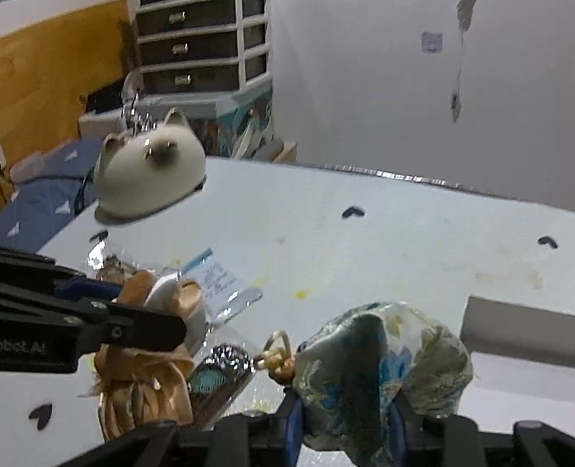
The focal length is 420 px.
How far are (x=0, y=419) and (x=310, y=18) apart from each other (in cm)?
118.0

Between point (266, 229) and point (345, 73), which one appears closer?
point (266, 229)

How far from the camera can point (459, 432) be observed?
77mm

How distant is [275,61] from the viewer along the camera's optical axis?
1232 mm

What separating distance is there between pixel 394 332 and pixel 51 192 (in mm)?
1013

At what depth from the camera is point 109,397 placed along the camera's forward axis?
0.169 metres

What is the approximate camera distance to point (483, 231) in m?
0.491

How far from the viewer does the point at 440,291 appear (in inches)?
16.12

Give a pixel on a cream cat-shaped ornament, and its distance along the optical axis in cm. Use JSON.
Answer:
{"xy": [150, 173], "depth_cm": 56.8}

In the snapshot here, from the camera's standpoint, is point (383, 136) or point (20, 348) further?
point (383, 136)

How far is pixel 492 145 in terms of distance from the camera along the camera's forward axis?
108.3cm

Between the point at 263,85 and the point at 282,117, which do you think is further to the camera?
the point at 282,117

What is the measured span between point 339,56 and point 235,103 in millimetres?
334

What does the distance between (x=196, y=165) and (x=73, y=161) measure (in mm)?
549

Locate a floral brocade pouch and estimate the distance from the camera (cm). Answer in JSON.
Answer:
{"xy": [385, 364], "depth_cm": 11.8}

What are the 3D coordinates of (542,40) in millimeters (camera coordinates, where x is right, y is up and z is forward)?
(631, 535, 866)

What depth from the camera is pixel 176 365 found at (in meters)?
0.191

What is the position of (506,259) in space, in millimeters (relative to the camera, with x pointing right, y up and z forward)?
(254, -25, 442)

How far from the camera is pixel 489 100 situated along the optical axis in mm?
1023
